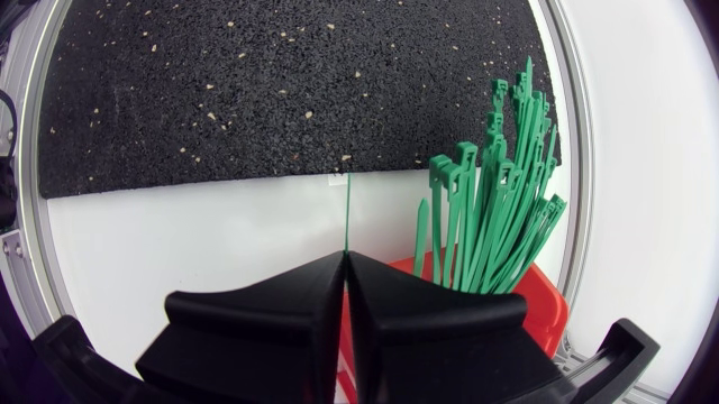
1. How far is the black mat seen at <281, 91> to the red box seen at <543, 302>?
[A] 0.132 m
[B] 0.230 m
[B]
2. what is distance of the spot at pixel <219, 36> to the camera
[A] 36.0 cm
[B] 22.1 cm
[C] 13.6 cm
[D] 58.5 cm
[C]
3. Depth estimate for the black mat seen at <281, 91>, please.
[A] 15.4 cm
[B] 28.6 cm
[A]
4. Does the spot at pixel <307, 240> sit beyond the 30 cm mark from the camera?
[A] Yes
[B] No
[B]
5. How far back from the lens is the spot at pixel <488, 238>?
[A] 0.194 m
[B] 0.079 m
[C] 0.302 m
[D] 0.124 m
[D]
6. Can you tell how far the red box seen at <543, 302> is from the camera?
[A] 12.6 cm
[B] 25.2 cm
[A]
